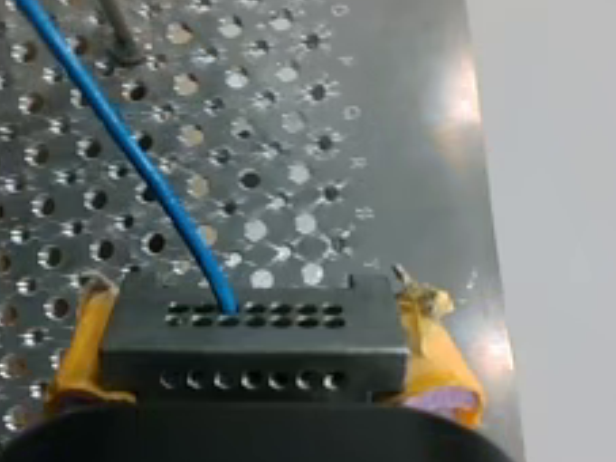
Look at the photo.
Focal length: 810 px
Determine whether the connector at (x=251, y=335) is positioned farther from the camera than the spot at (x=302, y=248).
Nope

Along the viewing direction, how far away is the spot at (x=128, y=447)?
8.0 centimetres

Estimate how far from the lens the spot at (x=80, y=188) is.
32.3 centimetres

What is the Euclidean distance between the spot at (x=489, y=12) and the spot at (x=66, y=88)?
17.7 centimetres

